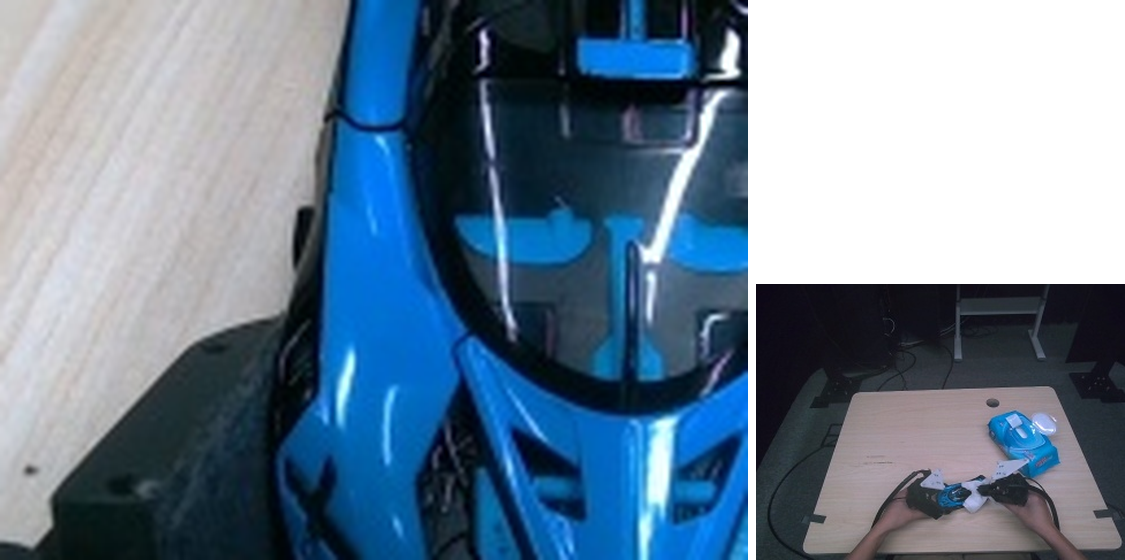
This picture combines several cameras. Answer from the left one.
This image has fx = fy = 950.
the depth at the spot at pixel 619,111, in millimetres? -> It's about 83 mm away.
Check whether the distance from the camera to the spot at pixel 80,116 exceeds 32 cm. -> No
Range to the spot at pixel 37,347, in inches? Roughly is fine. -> I'd say 5 in.
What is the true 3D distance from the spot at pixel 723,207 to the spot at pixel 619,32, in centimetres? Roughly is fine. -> Somewhere around 2 cm.
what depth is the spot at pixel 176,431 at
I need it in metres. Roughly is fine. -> 0.07 m, roughly.
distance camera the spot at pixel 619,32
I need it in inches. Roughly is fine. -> About 3 in from the camera.
